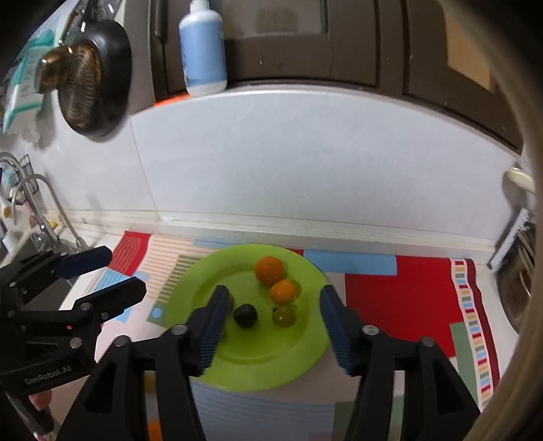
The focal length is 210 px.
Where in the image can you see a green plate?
(257, 369)

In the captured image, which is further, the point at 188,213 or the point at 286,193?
the point at 188,213

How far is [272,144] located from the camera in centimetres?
24.6

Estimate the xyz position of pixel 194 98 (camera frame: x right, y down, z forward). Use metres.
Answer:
(-0.104, -0.176, 0.216)

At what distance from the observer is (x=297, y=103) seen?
20.6 cm

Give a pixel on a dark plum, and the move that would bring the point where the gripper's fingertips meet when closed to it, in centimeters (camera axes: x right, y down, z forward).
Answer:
(246, 315), offset (-3.4, 6.0, 10.2)

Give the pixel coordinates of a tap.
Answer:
(29, 199)

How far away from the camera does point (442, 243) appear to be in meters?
0.282

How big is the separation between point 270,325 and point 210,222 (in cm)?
19.5

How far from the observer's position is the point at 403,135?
0.666ft

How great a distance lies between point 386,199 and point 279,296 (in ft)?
0.658

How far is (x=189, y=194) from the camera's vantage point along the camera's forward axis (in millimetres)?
316

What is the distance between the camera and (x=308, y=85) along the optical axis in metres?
0.230

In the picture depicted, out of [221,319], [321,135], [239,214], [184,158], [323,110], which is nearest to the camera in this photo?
[221,319]

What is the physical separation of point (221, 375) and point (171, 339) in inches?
6.41

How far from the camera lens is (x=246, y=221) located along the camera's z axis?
1.084ft

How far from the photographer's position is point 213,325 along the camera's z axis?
89mm

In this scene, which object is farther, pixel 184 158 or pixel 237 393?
pixel 184 158

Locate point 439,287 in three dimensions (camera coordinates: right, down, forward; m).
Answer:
(0.274, 0.089, 0.258)

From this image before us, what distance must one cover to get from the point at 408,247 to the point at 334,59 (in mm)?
312
